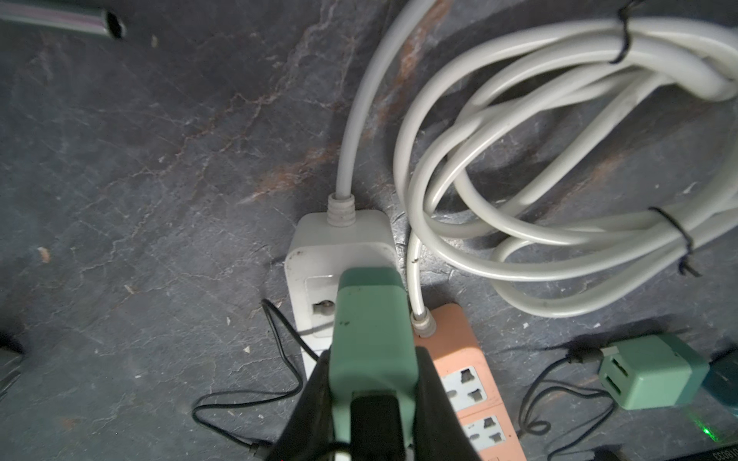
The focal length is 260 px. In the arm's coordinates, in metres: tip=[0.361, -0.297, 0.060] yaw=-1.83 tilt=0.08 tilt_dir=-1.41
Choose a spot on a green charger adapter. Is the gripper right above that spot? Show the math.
Green charger adapter: pixel (371, 319)
Spot straight below the gripper: (365, 273)
Error right in the picture ≈ 0.000 m
Error up in the picture ≈ 0.020 m (as if seen from straight overhead; perspective puts the point's pixel below the landing spot)
Picture right, in the arm's axes = (cos(yaw), sin(yaw)) = (cos(-1.83), sin(-1.83)) = (-0.256, -0.967)
Picture up, in the arm's axes = (-sin(yaw), cos(yaw)) = (0.967, -0.256)
Move = error right × picture right + error up × picture up = 0.000 × (-0.256, -0.967) + 0.020 × (0.967, -0.256) = (0.019, -0.005) m
Target = tip + move = (0.361, -0.297) + (0.019, -0.005) = (0.380, -0.302) m
Distance to move = √(0.019² + (-0.005)²) = 0.01965 m
Lined up (within 0.02 m)? 0.01965 < 0.02, so yes
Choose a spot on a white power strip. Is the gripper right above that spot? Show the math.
White power strip: pixel (319, 255)
Spot straight below the gripper: (365, 273)
Error right in the picture ≈ -0.019 m
Error up in the picture ≈ 0.030 m
Picture right, in the arm's axes = (cos(yaw), sin(yaw)) = (cos(-1.83), sin(-1.83)) = (-0.256, -0.967)
Picture up, in the arm's axes = (-sin(yaw), cos(yaw)) = (0.967, -0.256)
Move = error right × picture right + error up × picture up = -0.019 × (-0.256, -0.967) + 0.030 × (0.967, -0.256) = (0.034, 0.011) m
Target = tip + move = (0.361, -0.297) + (0.034, 0.011) = (0.395, -0.286) m
Distance to move = √(0.034² + 0.011²) = 0.036 m
Lined up (within 0.02 m)? 0.036 ≥ 0.02, so no
